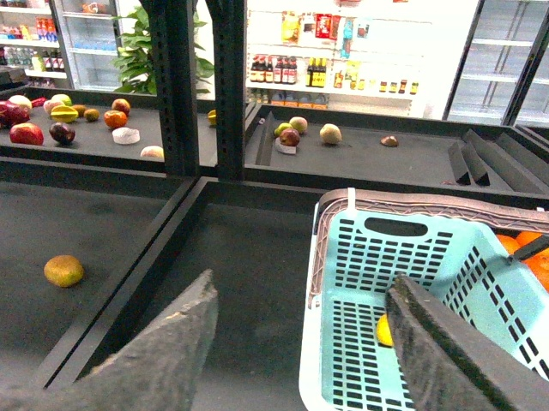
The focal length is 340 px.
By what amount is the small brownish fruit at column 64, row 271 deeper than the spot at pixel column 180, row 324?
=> 55.8 cm
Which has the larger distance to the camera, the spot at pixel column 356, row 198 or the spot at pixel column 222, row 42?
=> the spot at pixel column 222, row 42
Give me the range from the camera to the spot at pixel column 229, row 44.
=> 78.5 cm
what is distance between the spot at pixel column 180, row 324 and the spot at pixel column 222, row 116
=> 83.9 cm
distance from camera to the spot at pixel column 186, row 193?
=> 86.9 cm
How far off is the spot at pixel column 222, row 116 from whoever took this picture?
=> 86.6 cm
